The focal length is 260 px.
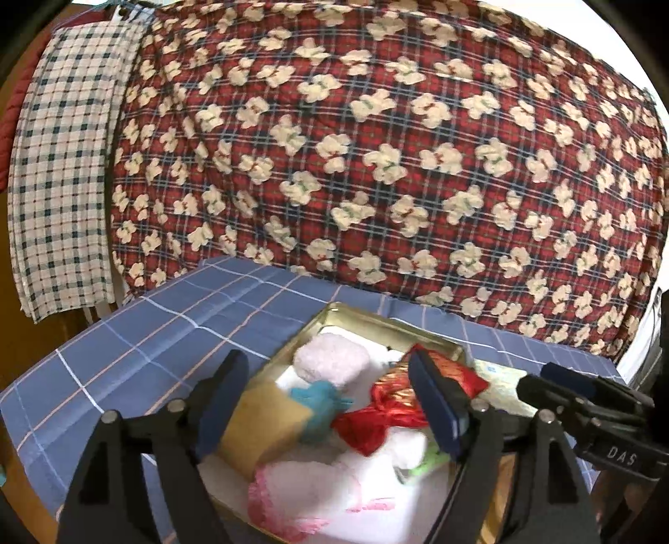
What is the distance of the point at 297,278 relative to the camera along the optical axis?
1.719ft

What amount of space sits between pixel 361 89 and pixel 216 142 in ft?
1.030

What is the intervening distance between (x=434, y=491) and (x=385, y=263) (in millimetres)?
396

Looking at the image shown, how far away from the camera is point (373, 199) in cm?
43.3

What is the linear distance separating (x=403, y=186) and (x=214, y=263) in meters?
0.416

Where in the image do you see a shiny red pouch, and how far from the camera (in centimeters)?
(389, 398), 16.8 centimeters

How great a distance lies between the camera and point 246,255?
58.0 centimetres

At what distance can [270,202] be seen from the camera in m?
0.483

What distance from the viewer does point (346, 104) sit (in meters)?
0.370

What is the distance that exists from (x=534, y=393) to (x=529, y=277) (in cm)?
43.9

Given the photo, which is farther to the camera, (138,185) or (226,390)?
(138,185)

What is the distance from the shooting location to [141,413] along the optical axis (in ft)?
0.570

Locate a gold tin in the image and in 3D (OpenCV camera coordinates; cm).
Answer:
[355,311], at (3.8, 3.5, 35.0)

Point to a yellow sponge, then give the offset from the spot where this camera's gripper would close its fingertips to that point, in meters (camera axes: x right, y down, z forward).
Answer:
(259, 427), offset (-0.041, 0.052, 0.006)

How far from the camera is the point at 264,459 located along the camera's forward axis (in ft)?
0.422

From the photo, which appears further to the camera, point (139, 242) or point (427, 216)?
point (139, 242)

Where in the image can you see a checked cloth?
(63, 167)

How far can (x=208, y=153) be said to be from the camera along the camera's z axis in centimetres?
47.4

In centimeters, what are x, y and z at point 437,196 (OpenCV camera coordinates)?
(19.3, -15.7, 40.0)

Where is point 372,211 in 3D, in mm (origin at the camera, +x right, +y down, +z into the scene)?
(82, -135, 445)

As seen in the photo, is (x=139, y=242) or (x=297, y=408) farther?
(x=139, y=242)
